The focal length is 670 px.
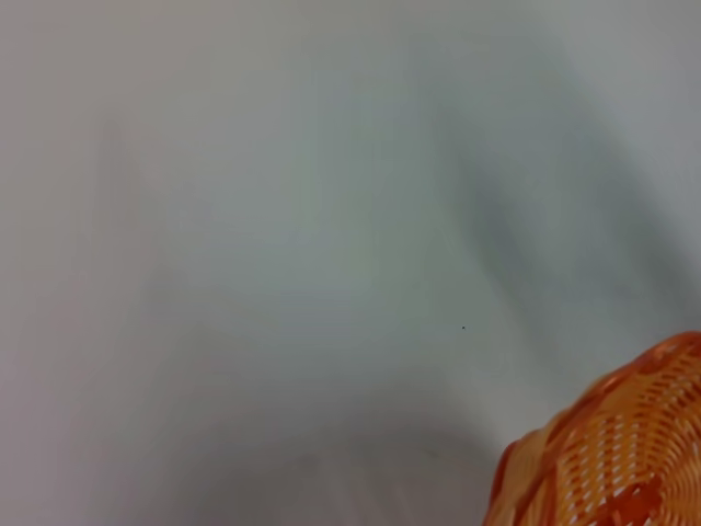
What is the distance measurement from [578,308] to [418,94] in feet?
0.436

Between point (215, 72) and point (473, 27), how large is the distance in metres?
0.138

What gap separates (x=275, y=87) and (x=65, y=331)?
5.86 inches

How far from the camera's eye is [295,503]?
11.10 inches

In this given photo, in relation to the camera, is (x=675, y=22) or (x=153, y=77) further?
(x=675, y=22)

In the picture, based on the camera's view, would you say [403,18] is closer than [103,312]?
No

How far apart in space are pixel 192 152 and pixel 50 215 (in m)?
0.067

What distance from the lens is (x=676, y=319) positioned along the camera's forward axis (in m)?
0.335

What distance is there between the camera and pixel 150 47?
32.1 cm

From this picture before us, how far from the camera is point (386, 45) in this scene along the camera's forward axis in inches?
13.58

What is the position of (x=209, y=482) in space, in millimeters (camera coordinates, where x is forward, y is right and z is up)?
(279, -58, -88)

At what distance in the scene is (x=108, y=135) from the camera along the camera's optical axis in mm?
307

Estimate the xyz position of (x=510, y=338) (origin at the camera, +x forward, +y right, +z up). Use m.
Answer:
(0.318, 0.076, -0.032)

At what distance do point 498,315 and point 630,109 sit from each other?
0.462ft

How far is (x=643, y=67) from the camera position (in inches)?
14.63

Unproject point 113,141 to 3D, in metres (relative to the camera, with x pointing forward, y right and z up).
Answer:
(0.307, -0.107, 0.059)

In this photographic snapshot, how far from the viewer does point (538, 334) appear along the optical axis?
0.321m

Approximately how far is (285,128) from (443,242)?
9.4 cm

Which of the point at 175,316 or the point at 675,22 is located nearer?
the point at 175,316

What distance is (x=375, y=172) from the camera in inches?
12.86

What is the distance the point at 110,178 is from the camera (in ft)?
0.993
